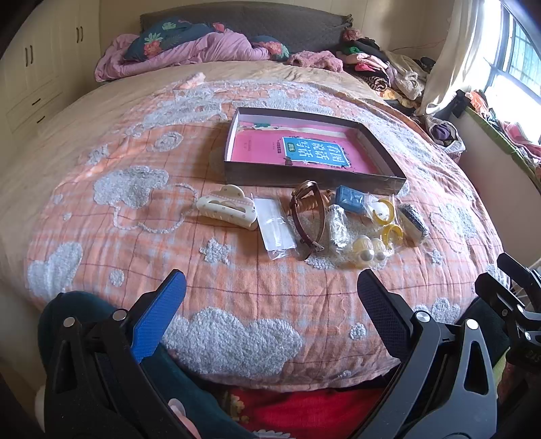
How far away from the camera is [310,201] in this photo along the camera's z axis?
0.281m

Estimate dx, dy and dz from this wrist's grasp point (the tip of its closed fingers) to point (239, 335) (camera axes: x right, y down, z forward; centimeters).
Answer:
(-3.1, 8.8, 5.6)

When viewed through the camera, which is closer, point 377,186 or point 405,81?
point 377,186

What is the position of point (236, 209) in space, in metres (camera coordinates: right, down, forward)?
(-0.040, -0.006, 0.244)

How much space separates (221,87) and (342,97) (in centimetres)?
47.7

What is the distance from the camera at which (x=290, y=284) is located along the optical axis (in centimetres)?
21.8

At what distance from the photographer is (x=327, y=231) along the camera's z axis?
0.844ft

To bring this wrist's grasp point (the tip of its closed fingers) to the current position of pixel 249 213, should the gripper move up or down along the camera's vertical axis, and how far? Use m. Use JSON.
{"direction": "up", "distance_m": 0.036}

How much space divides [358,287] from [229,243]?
165mm

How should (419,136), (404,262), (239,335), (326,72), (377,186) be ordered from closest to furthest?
1. (239,335)
2. (404,262)
3. (377,186)
4. (419,136)
5. (326,72)

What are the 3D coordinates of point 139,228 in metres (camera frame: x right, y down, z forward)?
(-0.173, 0.017, 0.237)

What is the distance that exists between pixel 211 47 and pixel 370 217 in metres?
1.542

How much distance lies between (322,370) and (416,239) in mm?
230

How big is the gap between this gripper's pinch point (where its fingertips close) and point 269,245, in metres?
0.096

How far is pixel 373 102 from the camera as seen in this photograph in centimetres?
74.5

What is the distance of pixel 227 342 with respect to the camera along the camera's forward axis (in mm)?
183

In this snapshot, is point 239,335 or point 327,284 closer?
point 239,335

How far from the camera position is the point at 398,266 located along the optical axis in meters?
0.244

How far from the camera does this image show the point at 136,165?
30.9 cm

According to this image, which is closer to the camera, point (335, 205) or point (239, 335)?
point (239, 335)

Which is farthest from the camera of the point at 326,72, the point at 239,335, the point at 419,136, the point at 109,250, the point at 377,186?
the point at 326,72

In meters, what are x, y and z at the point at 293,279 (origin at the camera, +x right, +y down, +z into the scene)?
(0.026, 0.071, 0.222)

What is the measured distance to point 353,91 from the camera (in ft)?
2.809

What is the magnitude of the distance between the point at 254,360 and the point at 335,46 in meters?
2.364

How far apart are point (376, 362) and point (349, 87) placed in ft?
3.945

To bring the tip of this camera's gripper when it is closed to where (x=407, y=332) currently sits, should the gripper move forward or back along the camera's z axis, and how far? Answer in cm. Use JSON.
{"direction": "back", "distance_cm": 7.3}

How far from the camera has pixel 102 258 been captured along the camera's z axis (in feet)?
0.656
